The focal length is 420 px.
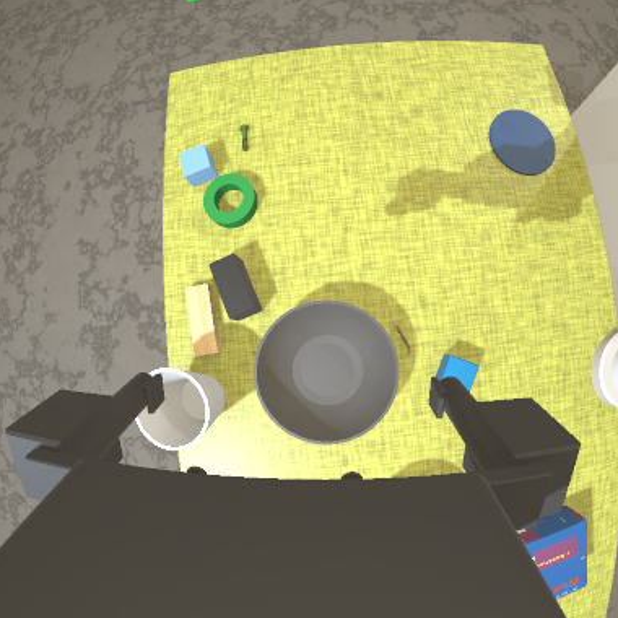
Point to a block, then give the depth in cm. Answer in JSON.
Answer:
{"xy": [235, 287], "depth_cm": 38.8}

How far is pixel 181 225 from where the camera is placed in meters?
0.439

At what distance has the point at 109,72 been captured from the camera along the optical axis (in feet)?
4.432

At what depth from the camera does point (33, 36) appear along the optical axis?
143.4 centimetres

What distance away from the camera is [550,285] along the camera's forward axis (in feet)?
1.306

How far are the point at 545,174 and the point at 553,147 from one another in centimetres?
4.0

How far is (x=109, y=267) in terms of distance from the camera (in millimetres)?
1270

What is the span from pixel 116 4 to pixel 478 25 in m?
1.594

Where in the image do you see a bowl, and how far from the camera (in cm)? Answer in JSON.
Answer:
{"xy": [326, 371], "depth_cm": 40.8}

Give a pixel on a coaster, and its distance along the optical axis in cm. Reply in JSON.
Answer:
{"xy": [522, 142], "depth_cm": 40.9}

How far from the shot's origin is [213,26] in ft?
4.350

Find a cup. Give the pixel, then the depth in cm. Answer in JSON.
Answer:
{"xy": [182, 409], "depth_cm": 41.4}

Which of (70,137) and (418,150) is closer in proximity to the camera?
(418,150)

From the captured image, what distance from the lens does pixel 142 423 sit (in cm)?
34.0

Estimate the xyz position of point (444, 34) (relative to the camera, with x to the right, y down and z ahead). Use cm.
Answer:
(50.2, -101.0, 124.3)

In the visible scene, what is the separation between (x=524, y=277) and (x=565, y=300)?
0.057 metres

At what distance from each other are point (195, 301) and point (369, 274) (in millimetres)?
180

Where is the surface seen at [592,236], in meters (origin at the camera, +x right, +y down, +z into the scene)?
(0.329, -0.079, 0.397)

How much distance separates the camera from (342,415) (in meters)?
0.393
